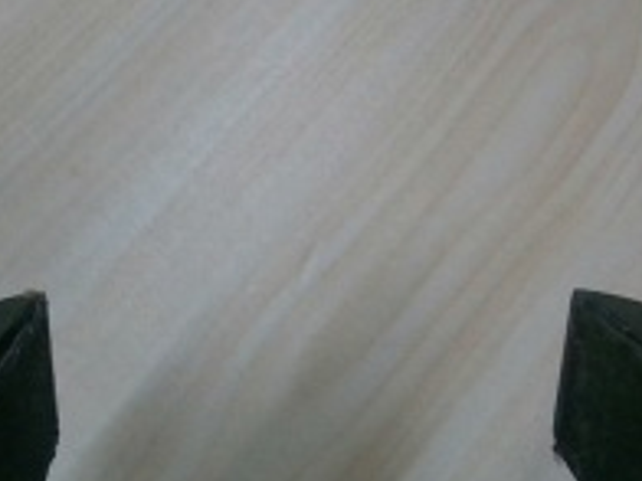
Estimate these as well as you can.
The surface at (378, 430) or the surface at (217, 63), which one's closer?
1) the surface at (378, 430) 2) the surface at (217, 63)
1

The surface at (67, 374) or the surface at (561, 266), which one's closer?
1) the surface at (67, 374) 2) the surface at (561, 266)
1

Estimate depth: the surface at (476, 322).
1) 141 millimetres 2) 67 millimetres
1

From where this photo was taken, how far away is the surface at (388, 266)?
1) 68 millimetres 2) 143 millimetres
2

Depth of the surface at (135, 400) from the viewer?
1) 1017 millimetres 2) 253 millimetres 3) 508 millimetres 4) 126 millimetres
4

